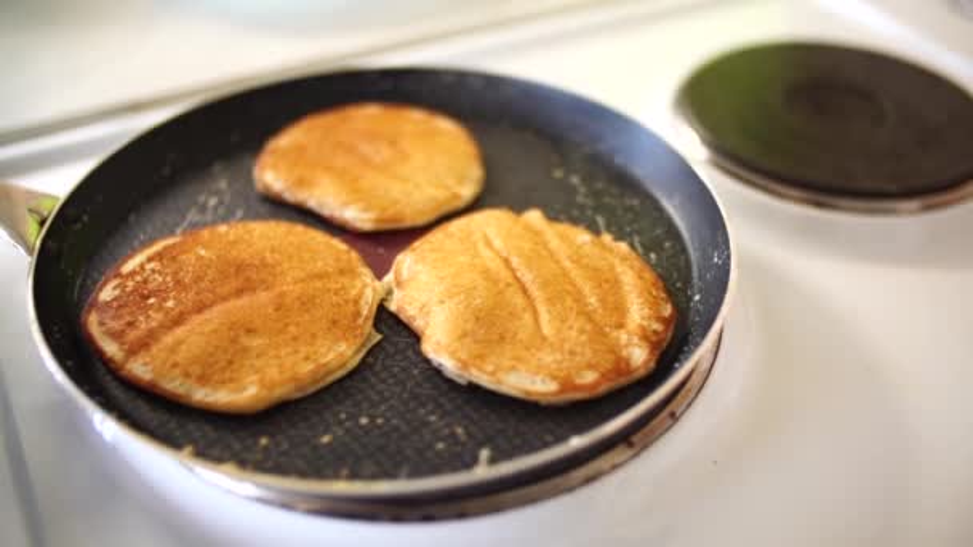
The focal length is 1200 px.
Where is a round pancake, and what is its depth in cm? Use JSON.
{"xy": [234, 314], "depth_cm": 43.9}
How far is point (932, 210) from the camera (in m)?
0.508
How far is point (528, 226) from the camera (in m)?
0.481
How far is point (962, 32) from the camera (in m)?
0.639
